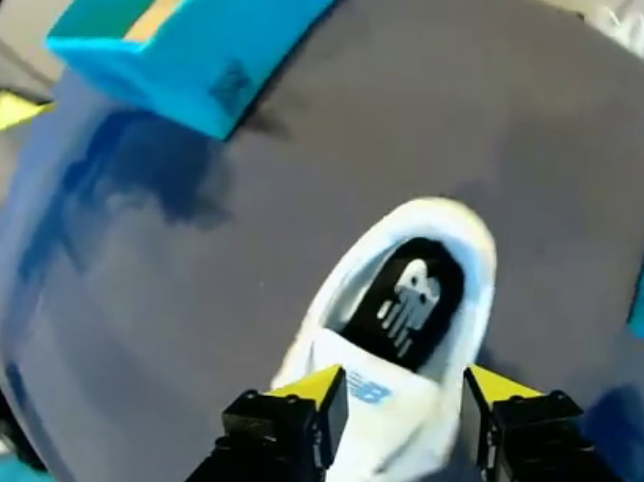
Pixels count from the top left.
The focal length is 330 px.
Question: Find the distance between point column 291, row 251 and the camera.
Answer: roughly 270 mm

Question: Point column 618, row 346 — depth?
Answer: roughly 187 mm

Question: Estimate the camera's range to point column 547, row 352.
Answer: roughly 206 mm

Question: closer to camera: point column 621, row 258 or point column 164, row 335?
Answer: point column 621, row 258

Question: Give the depth of point column 596, row 354 relative to the camera.
Answer: roughly 193 mm

Question: How far away from the viewer does point column 426, row 3 sit?
Answer: roughly 288 mm

